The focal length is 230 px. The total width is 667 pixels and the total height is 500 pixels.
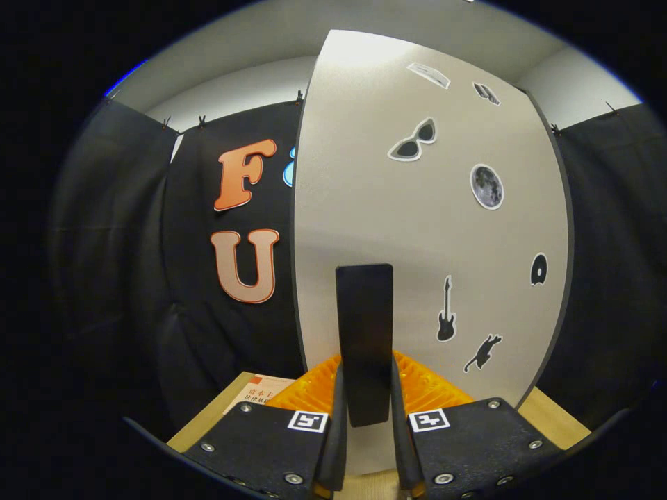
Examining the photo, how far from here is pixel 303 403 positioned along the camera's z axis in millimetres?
86

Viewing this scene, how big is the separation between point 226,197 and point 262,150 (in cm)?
25.3

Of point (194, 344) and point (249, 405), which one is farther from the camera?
point (194, 344)

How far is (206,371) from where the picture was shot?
0.838m

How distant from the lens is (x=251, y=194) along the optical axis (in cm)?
80.6

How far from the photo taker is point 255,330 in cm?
83.6

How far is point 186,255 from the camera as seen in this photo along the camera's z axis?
86.2cm

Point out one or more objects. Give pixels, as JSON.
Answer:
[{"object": "cat", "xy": [483, 351]}, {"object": "guitar", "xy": [446, 316]}, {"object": "round moon", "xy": [487, 186]}, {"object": "cabinet door", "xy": [431, 229]}, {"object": "dark upright handle", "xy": [365, 333]}]

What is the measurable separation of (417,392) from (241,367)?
1.054m

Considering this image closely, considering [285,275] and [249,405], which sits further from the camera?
[285,275]

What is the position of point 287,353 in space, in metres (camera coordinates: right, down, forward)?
(-0.200, 0.466, 0.815)

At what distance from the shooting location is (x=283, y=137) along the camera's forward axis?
77.7 cm

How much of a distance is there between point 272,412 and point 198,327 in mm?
1040

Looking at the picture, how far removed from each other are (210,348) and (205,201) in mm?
744

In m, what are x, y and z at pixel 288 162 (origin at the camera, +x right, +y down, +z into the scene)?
(-0.174, -0.365, 0.772)

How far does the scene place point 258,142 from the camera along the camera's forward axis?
798 millimetres

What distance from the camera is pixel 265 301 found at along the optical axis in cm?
81.7
